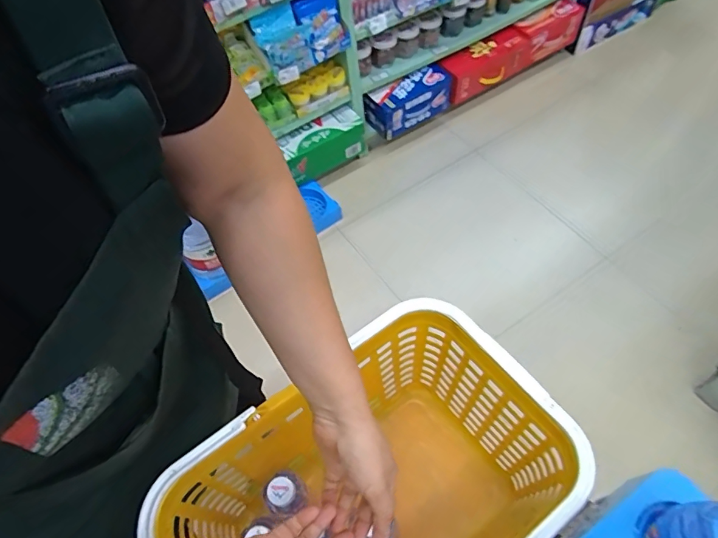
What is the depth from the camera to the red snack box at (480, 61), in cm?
171.6
